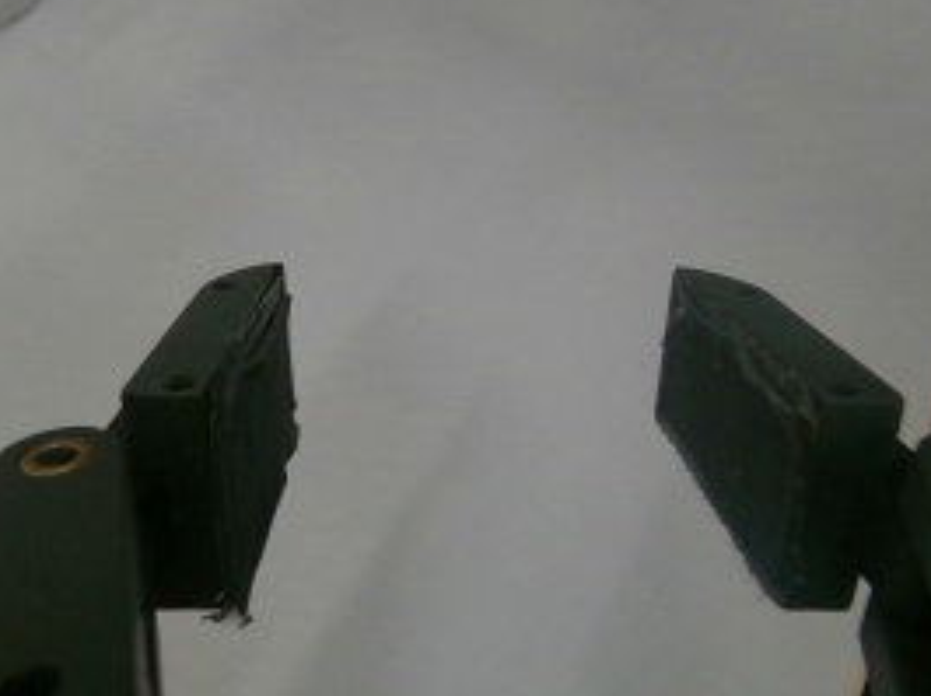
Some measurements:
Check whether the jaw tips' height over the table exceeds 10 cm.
Nope

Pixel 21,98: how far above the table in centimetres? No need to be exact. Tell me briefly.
Its height is 0 cm.

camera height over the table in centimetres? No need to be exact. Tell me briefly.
The camera is at 17 cm.

